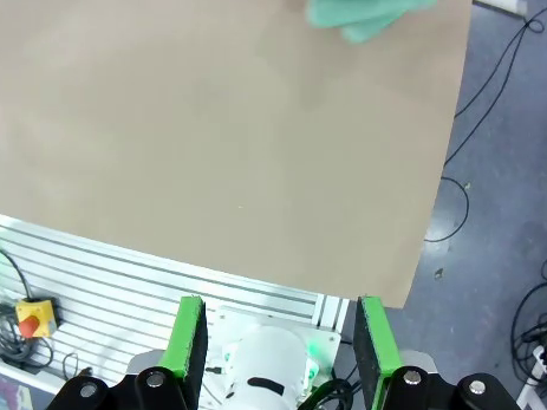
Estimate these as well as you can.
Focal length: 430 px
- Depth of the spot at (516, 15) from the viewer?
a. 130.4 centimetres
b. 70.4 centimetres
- a
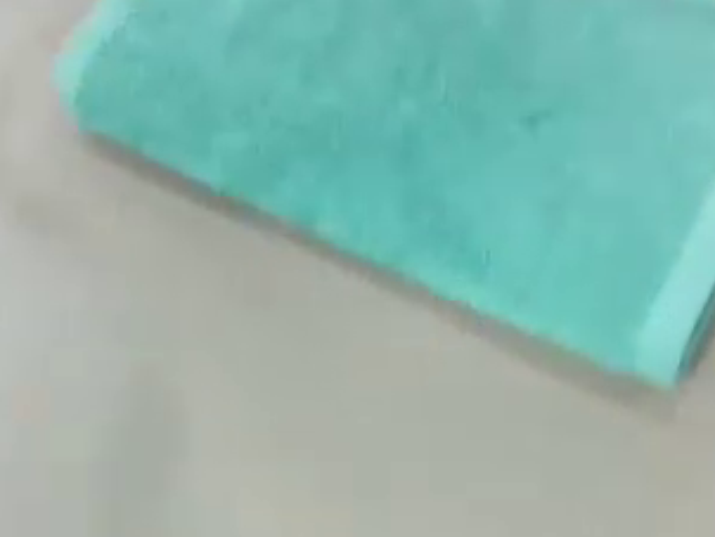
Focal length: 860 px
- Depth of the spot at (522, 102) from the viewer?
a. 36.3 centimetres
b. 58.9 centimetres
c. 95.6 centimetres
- a
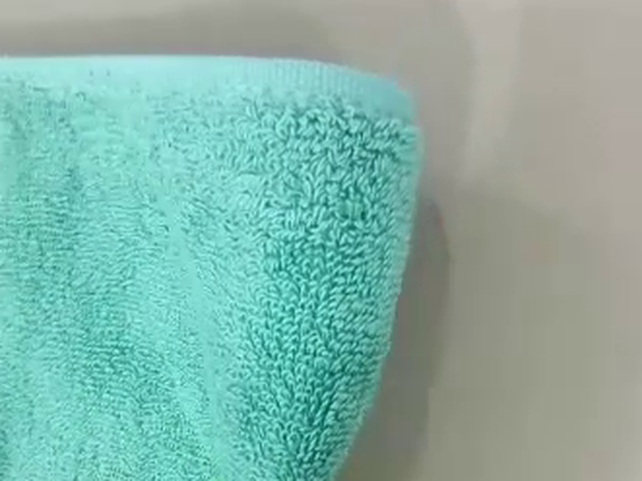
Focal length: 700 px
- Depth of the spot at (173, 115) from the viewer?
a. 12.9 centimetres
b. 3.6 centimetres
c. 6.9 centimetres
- a
